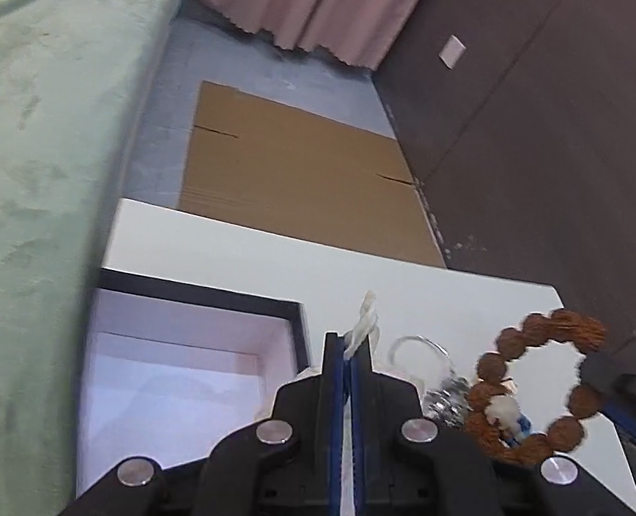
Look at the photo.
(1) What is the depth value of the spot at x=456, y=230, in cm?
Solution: 114.5 centimetres.
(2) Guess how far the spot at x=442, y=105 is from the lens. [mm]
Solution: 1271 millimetres.
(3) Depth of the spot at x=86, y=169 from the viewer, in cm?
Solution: 30.3 centimetres.
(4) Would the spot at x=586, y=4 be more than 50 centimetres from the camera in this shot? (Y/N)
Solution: Y.
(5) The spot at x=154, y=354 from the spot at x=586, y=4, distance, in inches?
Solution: 43.3 inches.
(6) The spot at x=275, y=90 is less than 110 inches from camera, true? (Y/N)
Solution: Y.
